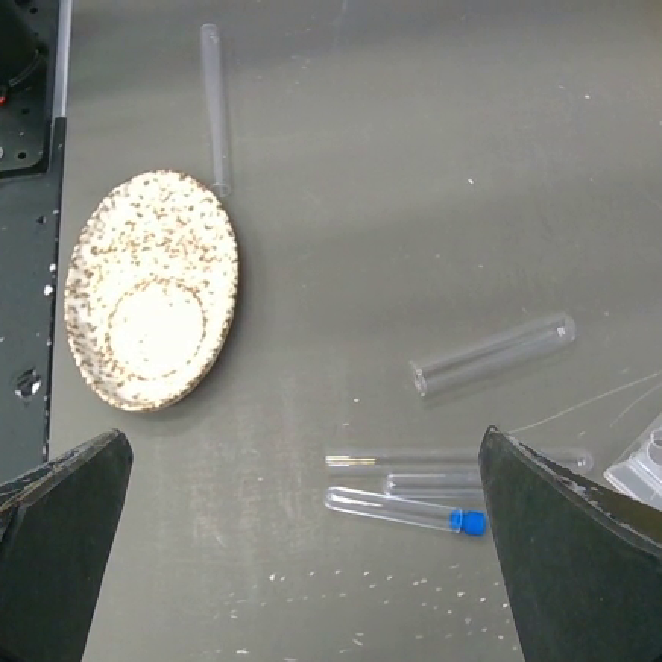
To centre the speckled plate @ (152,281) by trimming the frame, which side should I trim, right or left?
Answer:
Right
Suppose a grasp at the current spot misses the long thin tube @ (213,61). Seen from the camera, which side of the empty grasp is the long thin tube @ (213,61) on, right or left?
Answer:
Left
